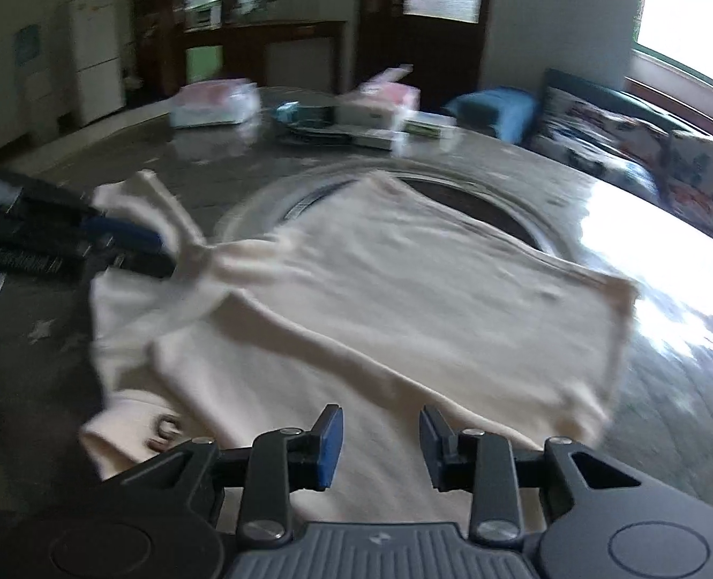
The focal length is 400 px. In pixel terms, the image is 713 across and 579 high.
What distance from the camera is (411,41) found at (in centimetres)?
223.3

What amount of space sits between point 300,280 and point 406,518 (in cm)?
17.9

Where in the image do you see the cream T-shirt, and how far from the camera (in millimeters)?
(380, 301), 269 millimeters

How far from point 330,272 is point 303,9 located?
2.82 meters

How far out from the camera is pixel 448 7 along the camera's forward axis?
2.07m

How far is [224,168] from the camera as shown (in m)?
0.43

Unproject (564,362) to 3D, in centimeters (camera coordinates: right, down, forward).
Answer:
(13.2, 4.5, 22.5)

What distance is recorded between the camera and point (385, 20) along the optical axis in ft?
7.41

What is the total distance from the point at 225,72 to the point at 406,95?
112.65 inches

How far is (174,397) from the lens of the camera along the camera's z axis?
0.627 ft

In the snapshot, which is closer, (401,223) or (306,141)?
(401,223)

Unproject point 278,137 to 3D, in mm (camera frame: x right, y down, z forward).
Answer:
(-110, -213, 519)

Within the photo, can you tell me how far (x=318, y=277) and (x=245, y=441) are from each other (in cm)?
14.1

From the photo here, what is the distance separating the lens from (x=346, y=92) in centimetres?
249.3

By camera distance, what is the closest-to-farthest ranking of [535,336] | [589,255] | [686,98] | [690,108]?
[535,336], [589,255], [690,108], [686,98]

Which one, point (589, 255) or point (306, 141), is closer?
point (589, 255)

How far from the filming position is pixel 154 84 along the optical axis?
3.65 metres

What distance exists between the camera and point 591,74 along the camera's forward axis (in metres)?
1.57
